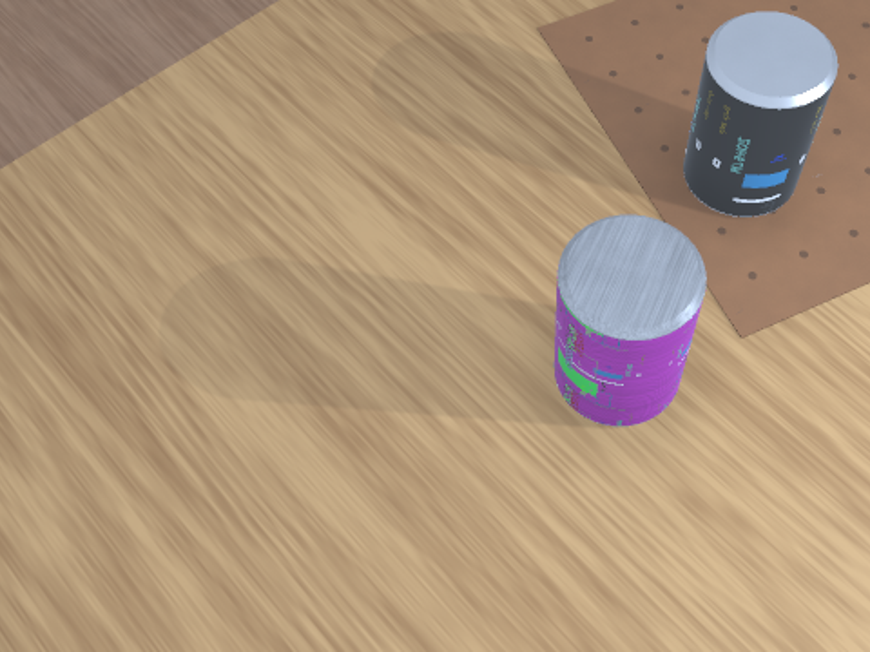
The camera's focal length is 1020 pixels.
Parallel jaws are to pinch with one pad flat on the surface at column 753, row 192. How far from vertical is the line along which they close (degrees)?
90°
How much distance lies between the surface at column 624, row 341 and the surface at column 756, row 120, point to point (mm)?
167 millimetres
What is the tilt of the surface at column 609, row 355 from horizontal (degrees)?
90°
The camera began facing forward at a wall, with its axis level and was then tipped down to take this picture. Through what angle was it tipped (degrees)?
60°
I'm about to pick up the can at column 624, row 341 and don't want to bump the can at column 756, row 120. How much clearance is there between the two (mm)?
94 millimetres
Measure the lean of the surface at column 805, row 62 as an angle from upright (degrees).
90°
